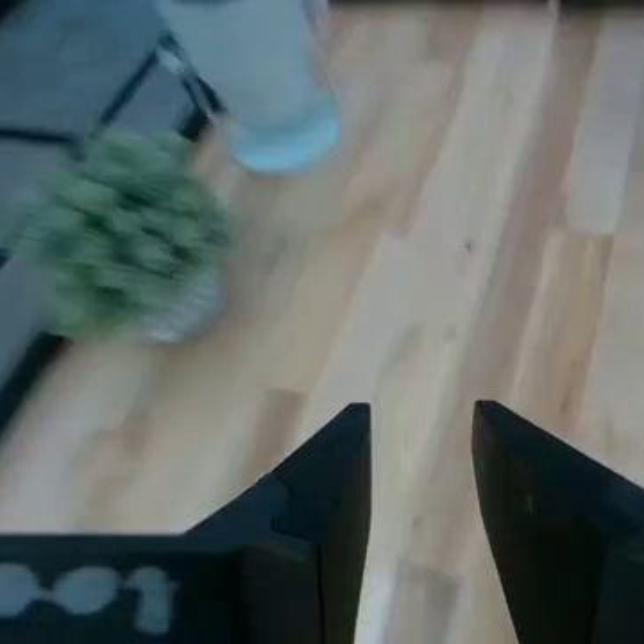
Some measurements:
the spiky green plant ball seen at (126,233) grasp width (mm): 113
